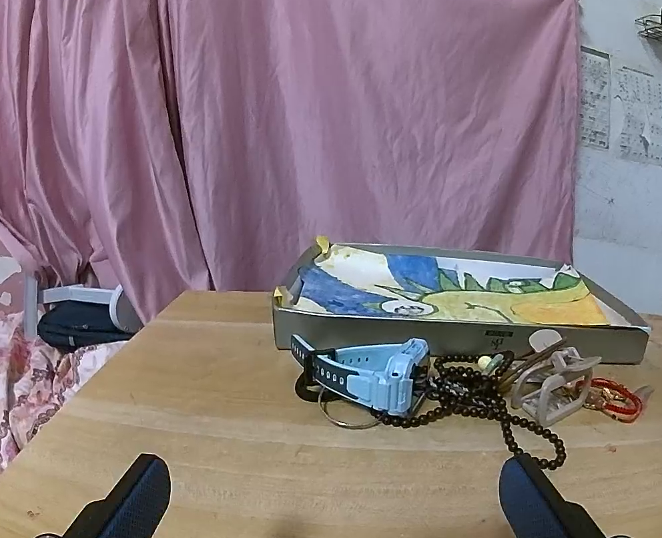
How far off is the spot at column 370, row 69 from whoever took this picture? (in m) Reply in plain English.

0.872 metres.

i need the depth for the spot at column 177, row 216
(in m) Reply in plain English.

It's about 0.854 metres away.

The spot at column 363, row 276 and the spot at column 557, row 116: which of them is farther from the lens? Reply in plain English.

The more distant is the spot at column 557, row 116.

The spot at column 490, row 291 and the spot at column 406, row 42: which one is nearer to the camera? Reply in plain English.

Pretty sure it's the spot at column 490, row 291.

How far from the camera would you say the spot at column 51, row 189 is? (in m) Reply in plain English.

0.942 metres.

